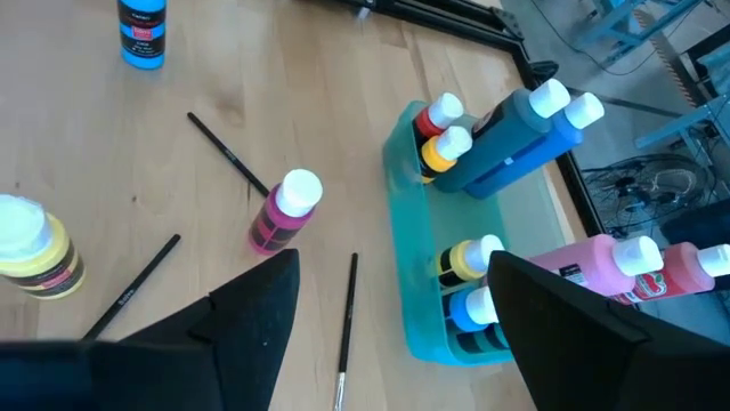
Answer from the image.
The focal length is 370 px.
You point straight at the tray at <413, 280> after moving 0.035 m right and 0.128 m down.
